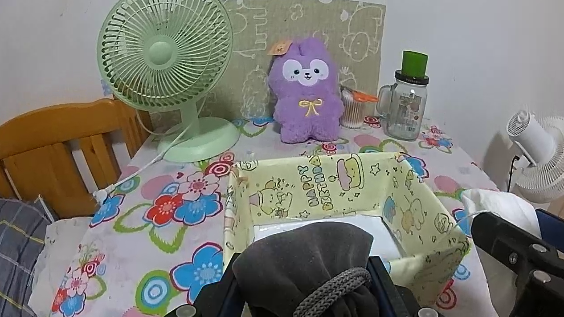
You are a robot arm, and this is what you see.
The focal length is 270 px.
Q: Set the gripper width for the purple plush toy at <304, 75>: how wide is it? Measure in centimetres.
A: Roughly 12.4 centimetres.
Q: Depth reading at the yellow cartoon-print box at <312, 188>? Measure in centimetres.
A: Roughly 30.9 centimetres.
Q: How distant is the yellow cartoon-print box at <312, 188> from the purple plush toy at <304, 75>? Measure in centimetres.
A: Roughly 28.3 centimetres.
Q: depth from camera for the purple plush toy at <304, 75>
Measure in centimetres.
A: Roughly 49.2 centimetres.
